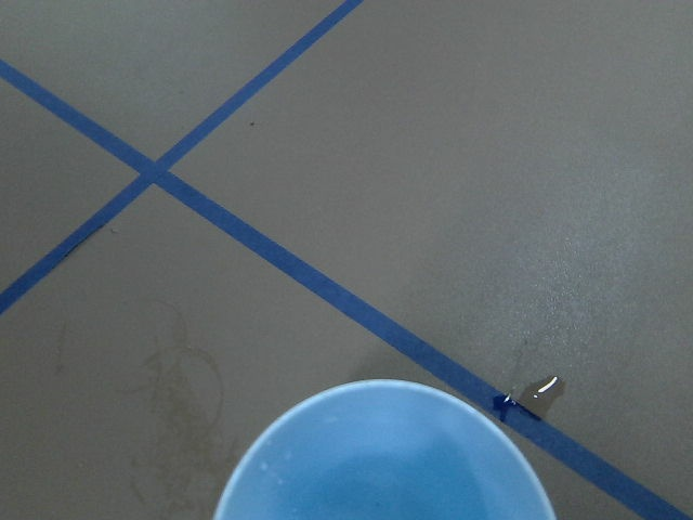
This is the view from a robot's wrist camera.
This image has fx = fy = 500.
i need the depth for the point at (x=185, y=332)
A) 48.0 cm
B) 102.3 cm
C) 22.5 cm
C)
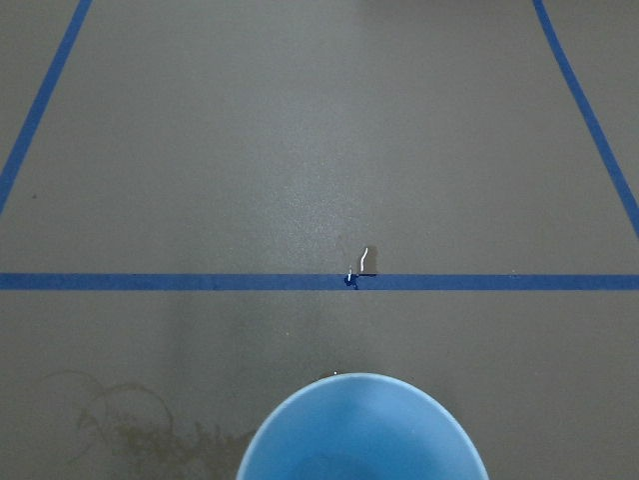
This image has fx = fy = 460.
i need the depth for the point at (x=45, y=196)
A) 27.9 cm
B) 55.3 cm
A)
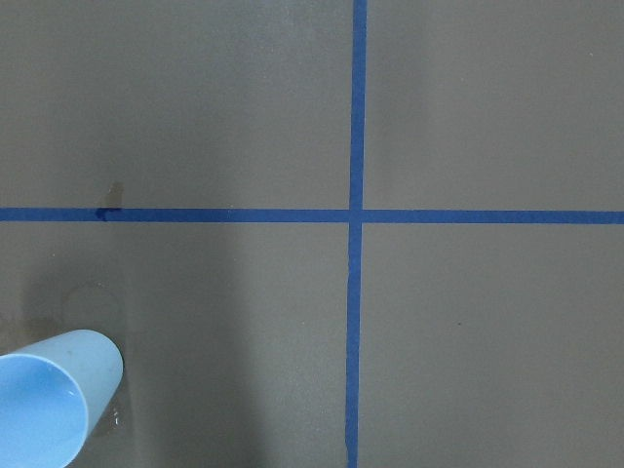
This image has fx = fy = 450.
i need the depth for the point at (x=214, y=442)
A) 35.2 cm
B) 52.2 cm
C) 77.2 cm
A)
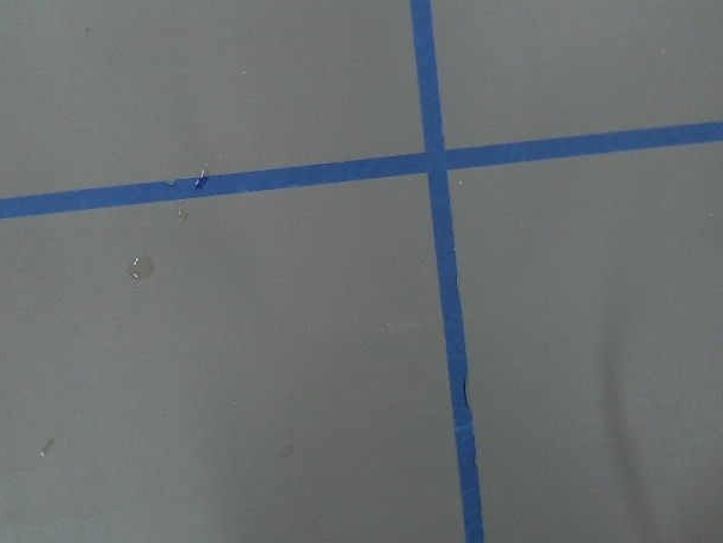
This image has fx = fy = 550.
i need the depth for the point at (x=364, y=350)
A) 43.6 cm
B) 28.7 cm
B)
